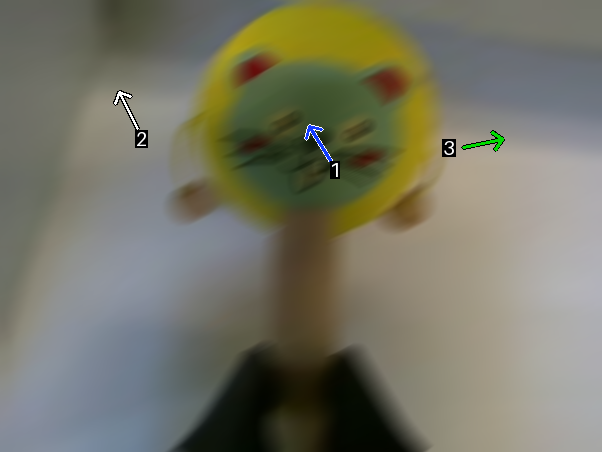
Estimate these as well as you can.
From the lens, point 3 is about 18.5 cm away.
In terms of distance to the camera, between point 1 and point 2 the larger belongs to point 2.
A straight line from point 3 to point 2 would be 16.7 cm long.
